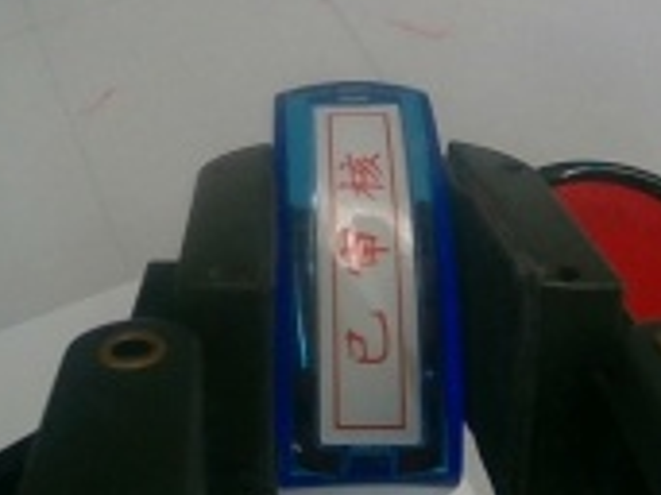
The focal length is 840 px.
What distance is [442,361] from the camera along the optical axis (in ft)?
0.288

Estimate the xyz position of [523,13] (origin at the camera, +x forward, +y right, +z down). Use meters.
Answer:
(0.268, 0.062, -0.075)

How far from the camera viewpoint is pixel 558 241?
8.2cm

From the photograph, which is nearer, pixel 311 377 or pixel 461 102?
pixel 311 377

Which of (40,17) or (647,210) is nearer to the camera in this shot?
(647,210)

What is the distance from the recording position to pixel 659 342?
0.075m

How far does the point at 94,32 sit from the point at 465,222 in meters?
0.210

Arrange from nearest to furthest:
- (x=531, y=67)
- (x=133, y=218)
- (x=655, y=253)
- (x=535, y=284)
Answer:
1. (x=535, y=284)
2. (x=655, y=253)
3. (x=133, y=218)
4. (x=531, y=67)

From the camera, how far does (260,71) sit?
0.845 feet

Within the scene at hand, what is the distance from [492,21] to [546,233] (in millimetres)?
200

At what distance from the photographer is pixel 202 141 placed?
0.246 m

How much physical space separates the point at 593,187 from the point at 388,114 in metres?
0.142

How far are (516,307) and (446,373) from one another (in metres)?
0.013

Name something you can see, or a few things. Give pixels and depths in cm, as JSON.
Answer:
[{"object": "blue rectangular stamp", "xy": [365, 288], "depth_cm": 8.8}]

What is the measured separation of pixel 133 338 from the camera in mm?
72

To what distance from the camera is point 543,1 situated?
0.270 meters

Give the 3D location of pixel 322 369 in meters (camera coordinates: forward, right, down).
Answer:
(0.086, -0.001, 0.012)

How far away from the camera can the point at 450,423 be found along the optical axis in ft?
0.285
